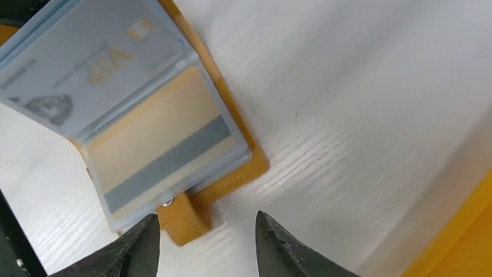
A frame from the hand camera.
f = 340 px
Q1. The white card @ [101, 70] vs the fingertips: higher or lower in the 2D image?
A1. higher

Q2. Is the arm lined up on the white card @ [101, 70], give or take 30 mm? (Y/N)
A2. N

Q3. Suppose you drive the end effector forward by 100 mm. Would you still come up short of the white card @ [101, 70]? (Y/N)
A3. N

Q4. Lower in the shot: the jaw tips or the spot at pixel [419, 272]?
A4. the spot at pixel [419, 272]

